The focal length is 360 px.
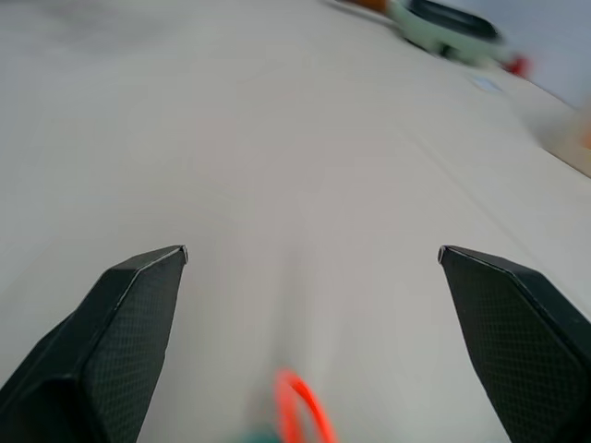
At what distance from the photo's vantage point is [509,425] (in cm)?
6.9

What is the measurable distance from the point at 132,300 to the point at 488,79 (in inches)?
24.49

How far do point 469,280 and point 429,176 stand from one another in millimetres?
235

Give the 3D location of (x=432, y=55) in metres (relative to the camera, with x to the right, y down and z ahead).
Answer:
(0.216, -0.256, 0.565)

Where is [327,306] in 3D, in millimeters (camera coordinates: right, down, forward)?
(17, 46, 188)

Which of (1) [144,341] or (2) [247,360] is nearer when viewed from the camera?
(1) [144,341]

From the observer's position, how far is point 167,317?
0.289 feet

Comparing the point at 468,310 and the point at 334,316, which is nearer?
the point at 468,310

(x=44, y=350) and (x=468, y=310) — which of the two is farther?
(x=468, y=310)

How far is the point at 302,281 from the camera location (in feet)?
0.64

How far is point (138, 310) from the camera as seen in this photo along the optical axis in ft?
0.23

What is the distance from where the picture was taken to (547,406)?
60mm

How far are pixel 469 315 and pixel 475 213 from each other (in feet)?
0.72

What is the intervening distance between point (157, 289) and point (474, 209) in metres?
0.27

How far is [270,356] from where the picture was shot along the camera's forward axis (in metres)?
0.16

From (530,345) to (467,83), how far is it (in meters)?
0.54

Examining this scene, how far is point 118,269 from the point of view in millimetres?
74

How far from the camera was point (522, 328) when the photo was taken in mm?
66

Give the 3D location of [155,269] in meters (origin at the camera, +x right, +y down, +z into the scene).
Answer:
(-0.031, 0.011, 0.080)

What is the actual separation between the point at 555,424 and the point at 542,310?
18mm

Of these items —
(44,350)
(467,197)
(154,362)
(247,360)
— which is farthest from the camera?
(467,197)

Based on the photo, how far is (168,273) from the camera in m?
0.09

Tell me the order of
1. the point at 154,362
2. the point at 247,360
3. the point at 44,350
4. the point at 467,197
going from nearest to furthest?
the point at 44,350 → the point at 154,362 → the point at 247,360 → the point at 467,197
